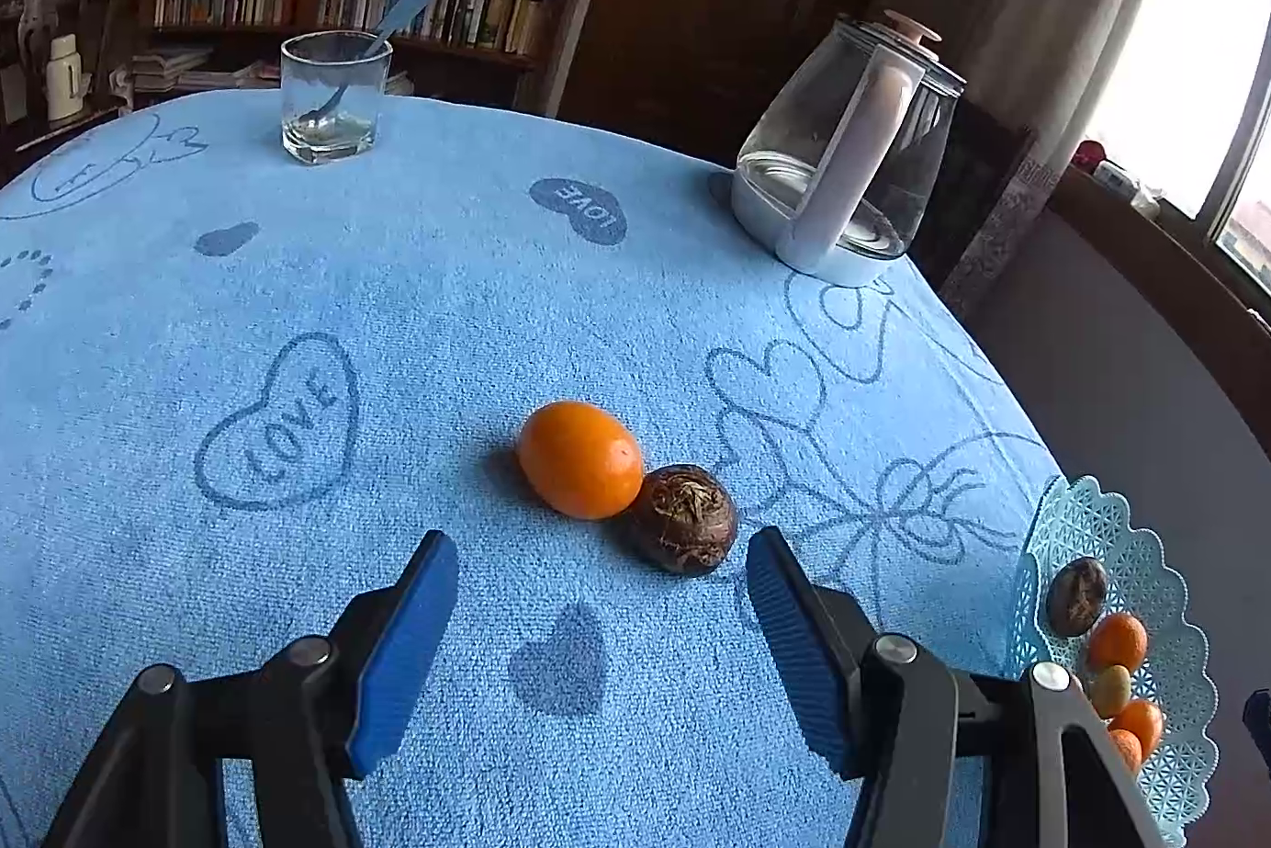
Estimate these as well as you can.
### How far does the white handle located at x=875, y=111 lie from the point of view of this shot? [cm] A rough figure will do. Tell me briefly.
26 centimetres from the camera.

### Which is farther from the spot the photo was taken from, the dark brown fruit located at x=681, y=517 or the light blue lattice fruit basket located at x=1079, y=517? Tell me briefly.
Farther: the light blue lattice fruit basket

### Not the length, the width: how wide is the dark brown fruit located at x=681, y=517? [cm] A rough figure will do. Tell me briefly.
Looks like 4 centimetres.

